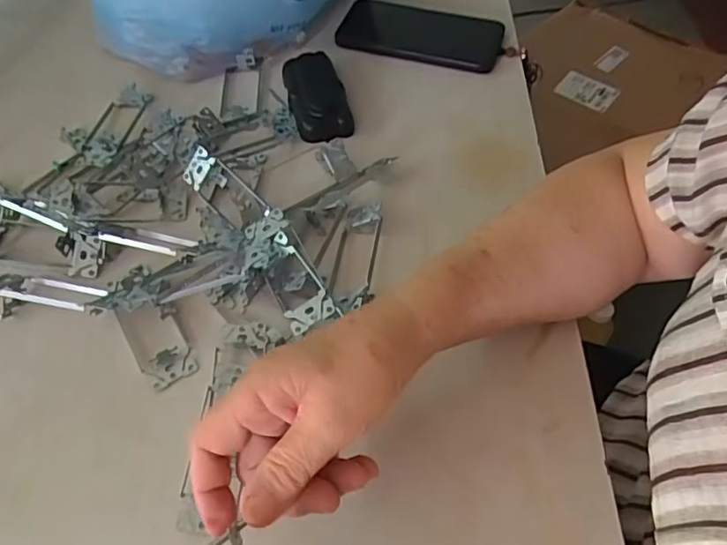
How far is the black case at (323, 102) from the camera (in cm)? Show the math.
Edges: (304, 53), (330, 141)
Physical size ≈ 8.7 cm
Size in pixels = √((330 − 304)² + (141 − 53)²) = 92 px
Focal length ≈ 570 px
Depth = focal length × physical size ÷ size in pixels = 570 × 8.7 ÷ 92 = 53.9 cm
